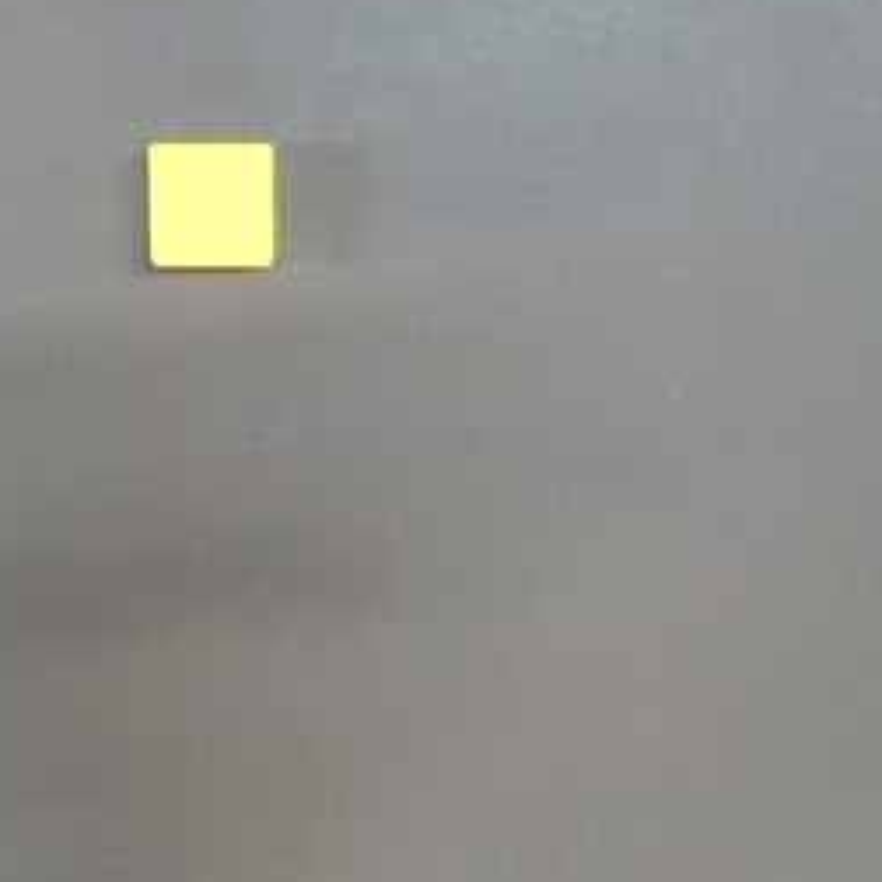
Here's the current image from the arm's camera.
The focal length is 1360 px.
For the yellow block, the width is 5.1 cm.
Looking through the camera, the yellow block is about 53.3 cm away.
